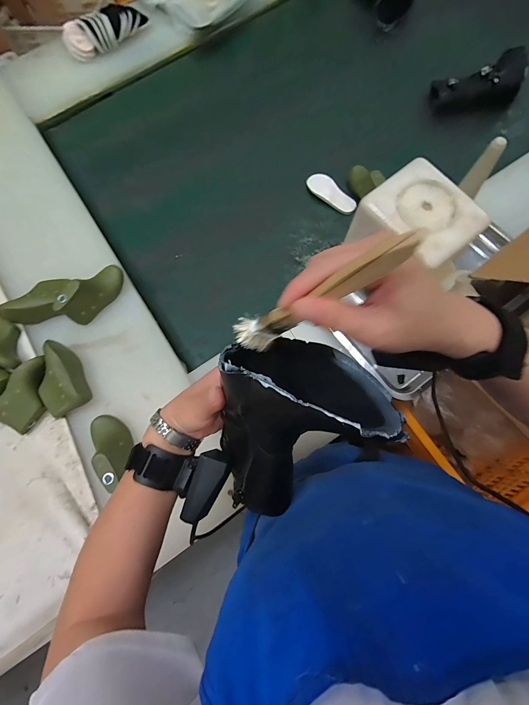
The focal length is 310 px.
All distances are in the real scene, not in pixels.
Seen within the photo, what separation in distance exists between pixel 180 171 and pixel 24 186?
37.8cm

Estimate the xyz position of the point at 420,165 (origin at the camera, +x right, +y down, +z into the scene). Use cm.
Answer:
(23.3, -28.0, 45.8)

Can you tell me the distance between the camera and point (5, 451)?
21.75 inches

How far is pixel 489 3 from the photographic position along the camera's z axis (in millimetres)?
927

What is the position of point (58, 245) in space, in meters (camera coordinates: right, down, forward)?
(-0.467, -0.242, 0.694)

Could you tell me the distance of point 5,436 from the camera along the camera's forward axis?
560 millimetres

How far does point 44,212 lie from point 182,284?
0.387 metres

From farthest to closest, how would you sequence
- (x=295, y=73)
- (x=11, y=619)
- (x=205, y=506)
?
(x=295, y=73), (x=11, y=619), (x=205, y=506)

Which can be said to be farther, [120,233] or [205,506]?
[120,233]

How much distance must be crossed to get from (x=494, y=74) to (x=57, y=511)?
49.34 inches

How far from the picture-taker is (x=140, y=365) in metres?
0.586

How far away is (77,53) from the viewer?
2.754 ft

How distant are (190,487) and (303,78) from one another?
0.995m

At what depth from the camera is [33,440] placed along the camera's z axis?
557mm

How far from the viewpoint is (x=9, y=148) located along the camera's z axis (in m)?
0.780

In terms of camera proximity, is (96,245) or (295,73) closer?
(96,245)

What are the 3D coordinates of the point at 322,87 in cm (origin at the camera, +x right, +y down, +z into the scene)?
(14.9, -68.2, 78.7)

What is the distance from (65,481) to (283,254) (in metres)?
0.609

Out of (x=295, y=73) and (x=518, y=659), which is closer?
(x=518, y=659)

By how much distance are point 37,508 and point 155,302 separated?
1.405 ft

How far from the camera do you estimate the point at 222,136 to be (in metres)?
0.849

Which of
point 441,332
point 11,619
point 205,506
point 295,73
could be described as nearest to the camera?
point 441,332

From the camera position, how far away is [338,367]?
25.2cm
